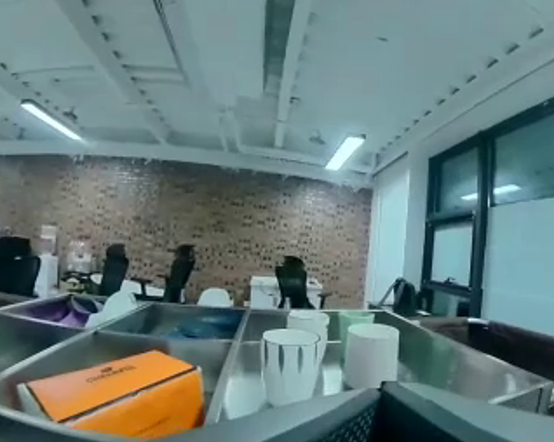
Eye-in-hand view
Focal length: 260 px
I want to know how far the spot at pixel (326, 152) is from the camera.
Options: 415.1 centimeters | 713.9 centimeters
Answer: 415.1 centimeters
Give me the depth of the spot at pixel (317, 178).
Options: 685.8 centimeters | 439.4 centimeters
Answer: 439.4 centimeters
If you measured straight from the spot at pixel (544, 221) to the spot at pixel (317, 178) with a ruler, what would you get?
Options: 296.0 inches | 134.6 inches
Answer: 134.6 inches
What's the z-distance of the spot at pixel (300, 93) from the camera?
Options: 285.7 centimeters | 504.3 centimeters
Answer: 285.7 centimeters
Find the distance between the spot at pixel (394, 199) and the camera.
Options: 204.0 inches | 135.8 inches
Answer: 135.8 inches
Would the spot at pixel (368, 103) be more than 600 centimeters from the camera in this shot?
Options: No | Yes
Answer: No
